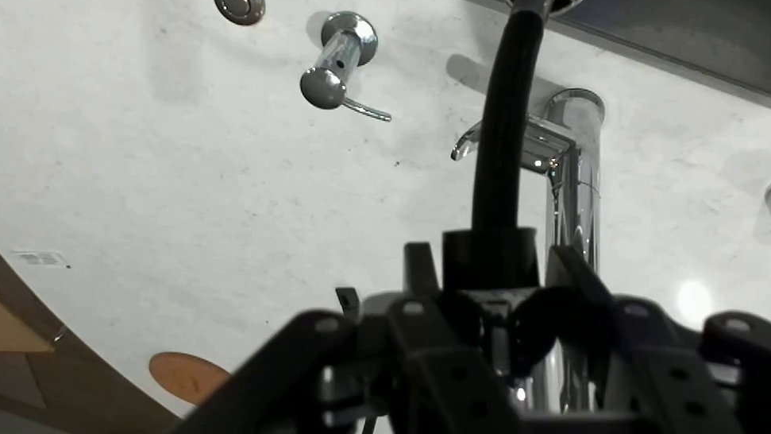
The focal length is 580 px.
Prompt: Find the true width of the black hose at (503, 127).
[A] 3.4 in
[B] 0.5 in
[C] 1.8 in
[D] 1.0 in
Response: B

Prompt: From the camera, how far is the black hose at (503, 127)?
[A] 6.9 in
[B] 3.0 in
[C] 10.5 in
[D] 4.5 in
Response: A

